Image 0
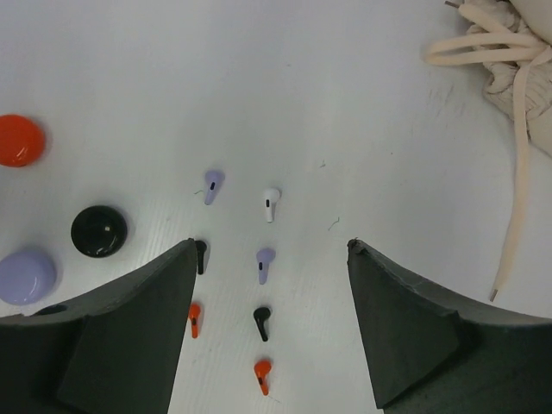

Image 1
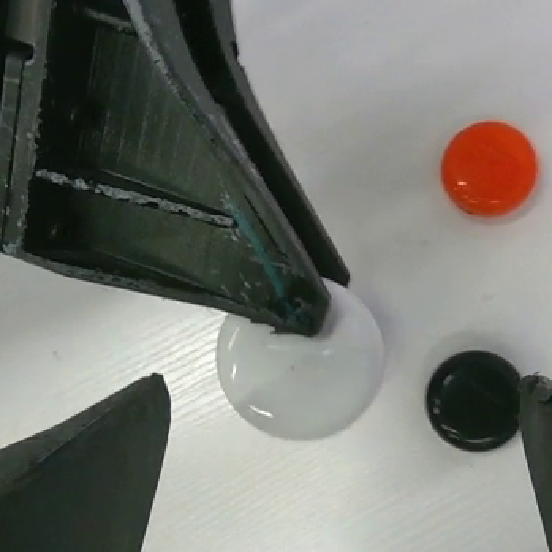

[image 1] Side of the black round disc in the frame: right.
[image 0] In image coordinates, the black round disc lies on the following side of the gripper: left.
